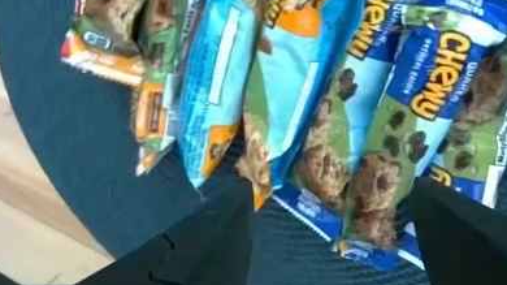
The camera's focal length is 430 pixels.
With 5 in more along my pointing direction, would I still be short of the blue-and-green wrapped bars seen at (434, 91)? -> no
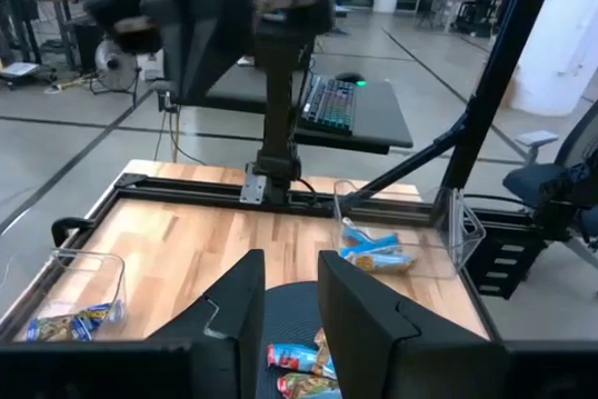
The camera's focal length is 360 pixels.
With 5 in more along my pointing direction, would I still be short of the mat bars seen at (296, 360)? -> yes
